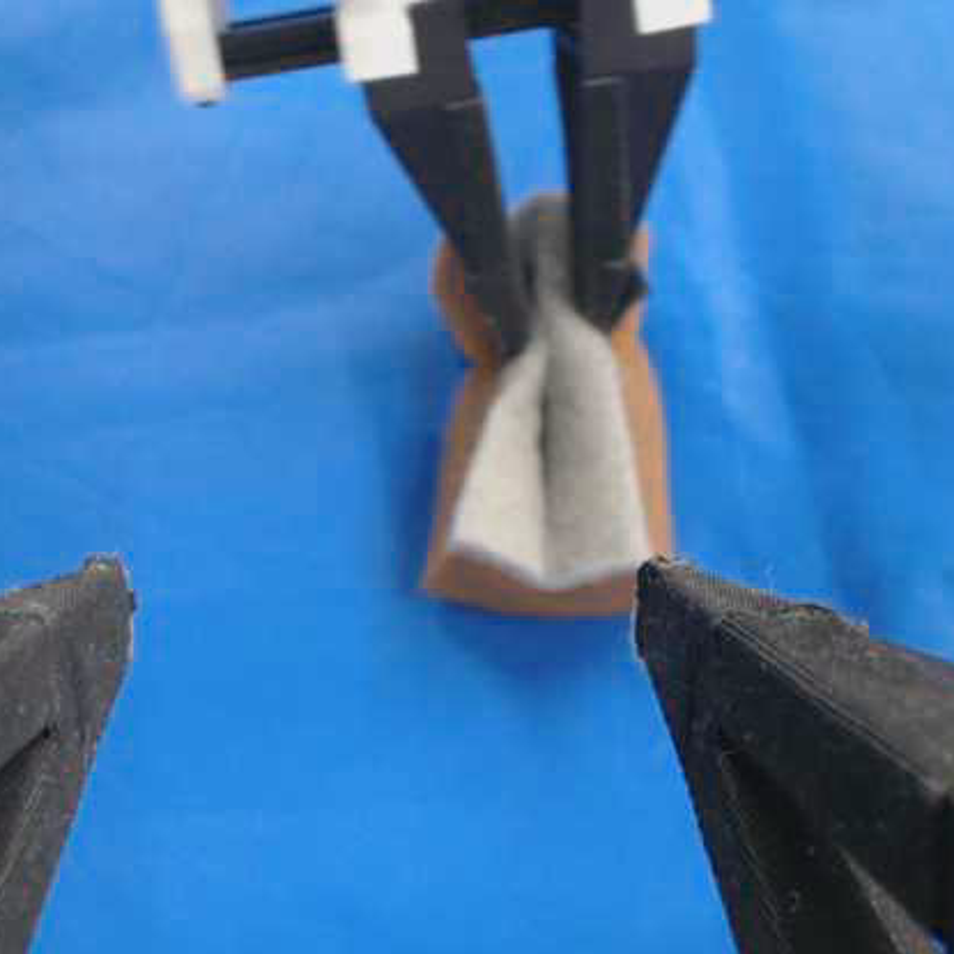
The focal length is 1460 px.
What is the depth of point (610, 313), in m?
0.322
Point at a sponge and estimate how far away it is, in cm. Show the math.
Pixel: (552, 493)
Endpoints: (457, 402), (661, 409)
Apparent size = sqrt((661 - 457)^2 + (409 - 402)^2) = 204 px
Actual size: about 4.8 cm
Depth = focal length * actual size / apparent size = 1460 * 4.8 / 204 = 34.4 cm
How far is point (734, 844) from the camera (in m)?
0.135
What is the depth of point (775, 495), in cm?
36.1
